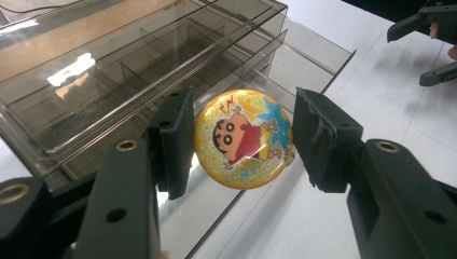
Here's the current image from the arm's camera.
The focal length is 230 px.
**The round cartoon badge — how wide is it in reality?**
1.5 inches.

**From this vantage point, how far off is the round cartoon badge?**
3.7 inches.

